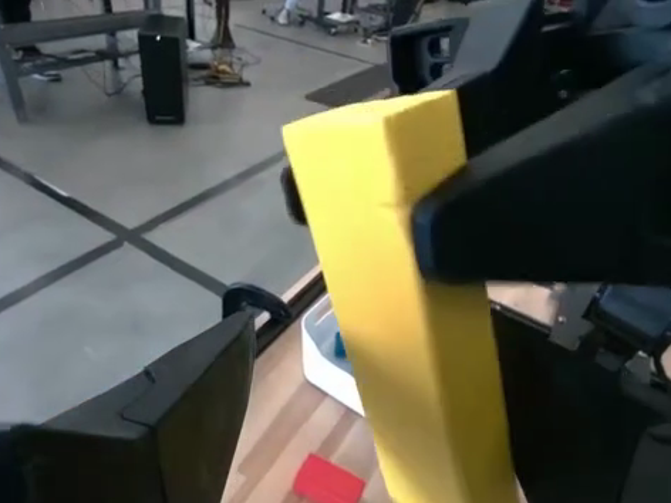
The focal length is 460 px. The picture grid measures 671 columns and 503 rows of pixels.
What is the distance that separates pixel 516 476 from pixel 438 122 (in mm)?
72

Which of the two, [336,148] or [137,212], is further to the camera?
[137,212]

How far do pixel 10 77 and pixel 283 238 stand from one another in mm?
2232

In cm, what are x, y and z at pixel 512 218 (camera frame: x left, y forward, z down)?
(-2.3, 6.1, -0.4)

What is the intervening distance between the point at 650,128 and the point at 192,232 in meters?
2.357

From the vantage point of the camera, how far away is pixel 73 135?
2.972 m

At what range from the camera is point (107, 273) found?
1965 millimetres

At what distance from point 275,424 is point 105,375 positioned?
128.9 cm

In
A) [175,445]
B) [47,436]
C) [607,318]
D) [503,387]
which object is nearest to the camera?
[47,436]

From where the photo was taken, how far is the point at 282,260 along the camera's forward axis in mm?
2187

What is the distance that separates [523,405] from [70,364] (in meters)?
1.790

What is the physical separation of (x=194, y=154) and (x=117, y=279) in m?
1.278

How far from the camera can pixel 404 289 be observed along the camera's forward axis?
71mm

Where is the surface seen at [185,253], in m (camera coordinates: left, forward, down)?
(0.702, 2.146, 0.010)

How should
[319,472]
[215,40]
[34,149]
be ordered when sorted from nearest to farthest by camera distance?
1. [319,472]
2. [34,149]
3. [215,40]

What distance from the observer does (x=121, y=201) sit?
243.7cm

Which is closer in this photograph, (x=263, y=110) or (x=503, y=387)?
(x=503, y=387)

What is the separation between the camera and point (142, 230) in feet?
7.383

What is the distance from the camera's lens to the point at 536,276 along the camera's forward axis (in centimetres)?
6.5

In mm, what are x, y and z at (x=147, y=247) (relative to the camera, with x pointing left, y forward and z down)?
(880, 2137, -17)

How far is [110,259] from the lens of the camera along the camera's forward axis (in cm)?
203.8

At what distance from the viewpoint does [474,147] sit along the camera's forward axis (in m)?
0.102

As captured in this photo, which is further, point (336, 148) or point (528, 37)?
point (528, 37)
